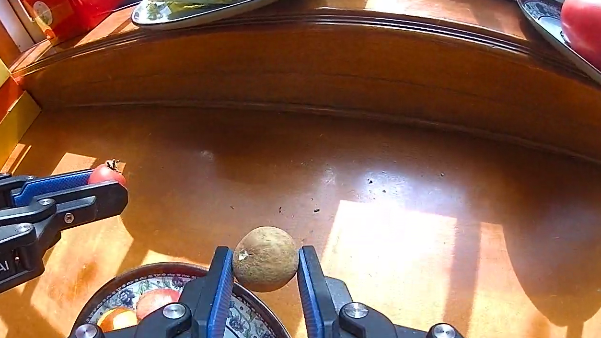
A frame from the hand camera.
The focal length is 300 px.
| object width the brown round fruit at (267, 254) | 2.5 centimetres |
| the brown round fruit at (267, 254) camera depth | 10.8 centimetres |
